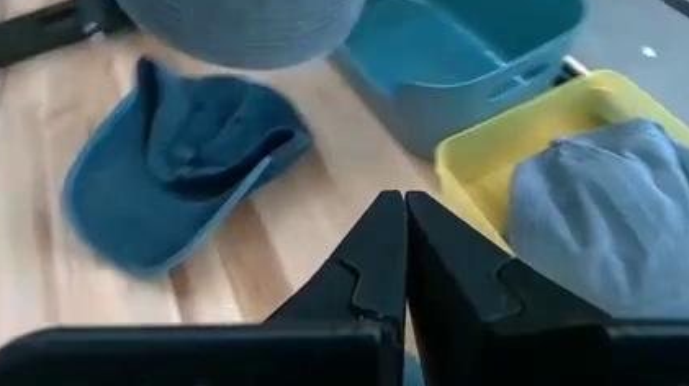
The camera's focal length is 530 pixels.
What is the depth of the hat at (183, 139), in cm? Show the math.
Real span ≈ 20.5 cm
Edges: (79, 233), (249, 82)
Span in pixels = sqrt((249 - 79)^2 + (233 - 82)^2) = 227 px
Depth = focal length * real span / span in pixels = 530 * 20.5 / 227 = 47.9 cm
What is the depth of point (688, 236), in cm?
34.4
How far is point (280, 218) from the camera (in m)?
0.47
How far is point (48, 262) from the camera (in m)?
0.46
